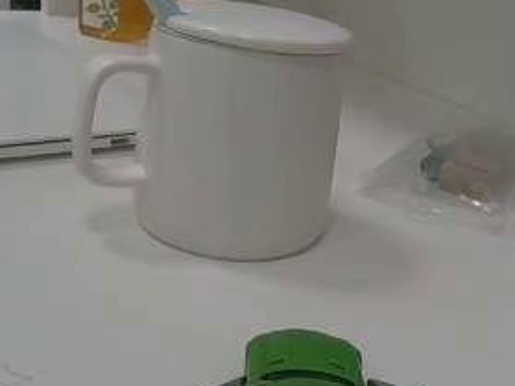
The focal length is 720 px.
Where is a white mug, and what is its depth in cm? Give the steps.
Location: (239, 128)
Edge pixels: (78, 113), (334, 142)
Apparent size = sqrt((334 - 78)^2 + (142 - 113)^2) = 258 px
Physical size: about 10.8 cm
Depth = focal length * physical size / apparent size = 720 * 10.8 / 258 = 30.1 cm
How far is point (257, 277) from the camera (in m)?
0.303
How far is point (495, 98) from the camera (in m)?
0.596
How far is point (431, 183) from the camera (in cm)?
40.9
